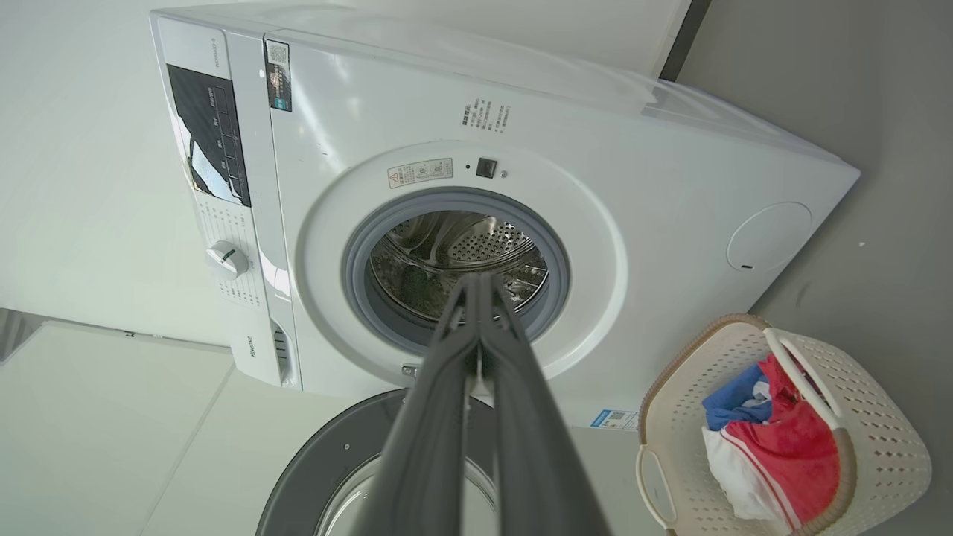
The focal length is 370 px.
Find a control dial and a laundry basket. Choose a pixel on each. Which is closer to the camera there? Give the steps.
Control dial: at (226, 259), depth: about 51.3 cm
Laundry basket: at (875, 455), depth: about 30.3 cm
Compare the depths: 30.3 < 51.3
Closer to the camera: laundry basket
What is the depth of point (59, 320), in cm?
147.9
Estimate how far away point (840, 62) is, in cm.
49.7
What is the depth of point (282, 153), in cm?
42.2
